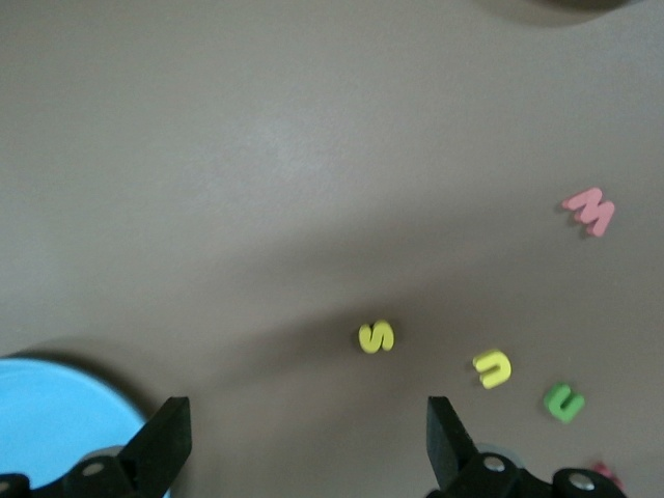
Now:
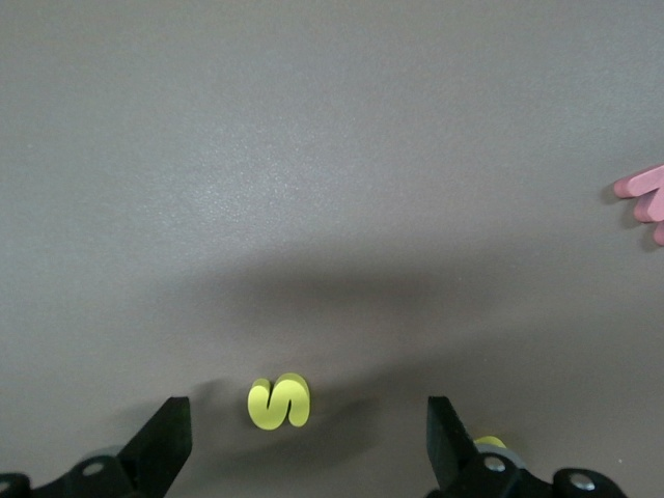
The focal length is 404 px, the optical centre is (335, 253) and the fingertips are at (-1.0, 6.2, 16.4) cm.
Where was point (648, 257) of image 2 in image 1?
[584, 242]
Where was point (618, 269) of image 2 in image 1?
[566, 250]
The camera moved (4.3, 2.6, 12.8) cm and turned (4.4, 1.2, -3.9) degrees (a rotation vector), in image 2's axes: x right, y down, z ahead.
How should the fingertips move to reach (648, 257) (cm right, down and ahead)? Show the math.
Match in image 1: (584, 242)
Lens distortion: small
Without the rotation = (584, 242) rotated by (-4.4, -1.2, 3.9) degrees = (572, 289)
Shift in x = 572 - 648 = -76 px
Pixels from centre = 572 - 335 = 237 px
Depth = (focal length * move right - pixels from centre * move ahead) / shift = (404 * 4.3 - 237 * 12.8) / (-76) = (1737.2 - 3033.6) / (-76) = -1296.4 / (-76) = 17.1 cm
Right of the camera ≈ 13.5 cm
Down from the camera ≈ 0.2 cm
Offset = (right, down, depth) - fingertips = (13.5, 0.2, 17.1) - (-1.0, 6.2, 16.4) = (14.5, -6.0, 0.7) cm
Would the fingertips close on that exact spot? no
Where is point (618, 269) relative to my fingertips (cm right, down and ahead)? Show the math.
Match in image 1: (566, 250)
Lens distortion: small
Without the rotation = (566, 250) rotated by (-4.4, -1.2, 3.9) degrees = (554, 296)
Shift in x = 554 - 618 = -64 px
Pixels from centre = 554 - 335 = 219 px
Depth = (focal length * move right - pixels from centre * move ahead) / shift = (404 * 4.3 - 219 * 12.8) / (-64) = (1737.2 - 2803.2) / (-64) = -1066 / (-64) = 16.7 cm
Right of the camera ≈ 11.9 cm
Down from the camera ≈ 0.7 cm
Offset = (right, down, depth) - fingertips = (11.9, 0.7, 16.7) - (-1.0, 6.2, 16.4) = (12.9, -5.5, 0.3) cm
Would the fingertips close on that exact spot? no
